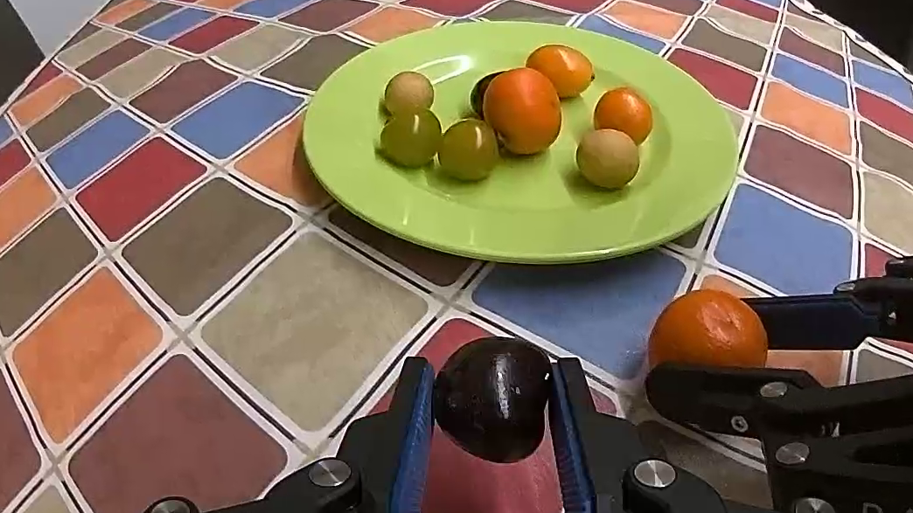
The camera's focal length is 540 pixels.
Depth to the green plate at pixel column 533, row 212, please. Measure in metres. 0.224 m
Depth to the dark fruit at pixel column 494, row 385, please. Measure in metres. 0.110 m
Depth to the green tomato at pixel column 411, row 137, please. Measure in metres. 0.236 m
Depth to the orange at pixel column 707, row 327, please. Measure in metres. 0.152 m
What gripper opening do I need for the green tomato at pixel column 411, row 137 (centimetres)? 2.8 cm
